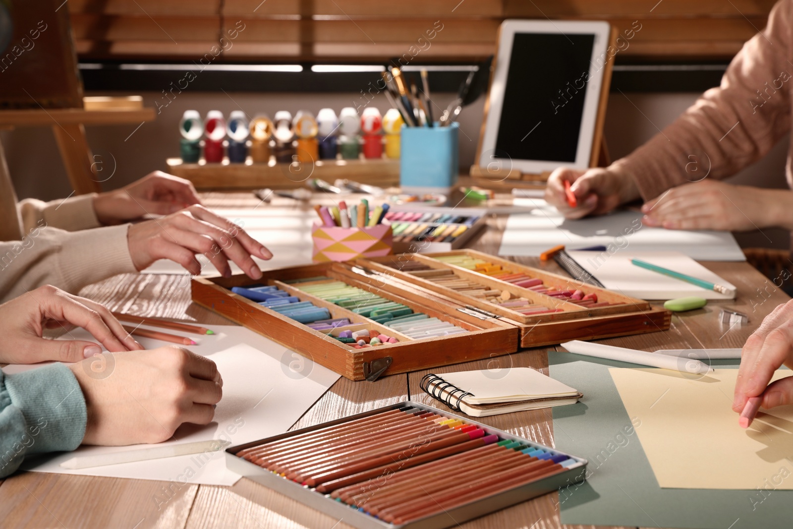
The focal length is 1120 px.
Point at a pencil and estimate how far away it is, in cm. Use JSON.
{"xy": [347, 445], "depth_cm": 74.8}
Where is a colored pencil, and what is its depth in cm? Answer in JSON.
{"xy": [406, 462], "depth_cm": 72.5}
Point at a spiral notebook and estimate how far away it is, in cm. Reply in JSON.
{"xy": [499, 391], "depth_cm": 84.1}
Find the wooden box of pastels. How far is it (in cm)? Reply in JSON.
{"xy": [419, 313], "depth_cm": 105.4}
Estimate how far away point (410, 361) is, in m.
0.912
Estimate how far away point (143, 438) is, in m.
0.783
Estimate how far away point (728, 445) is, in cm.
78.5
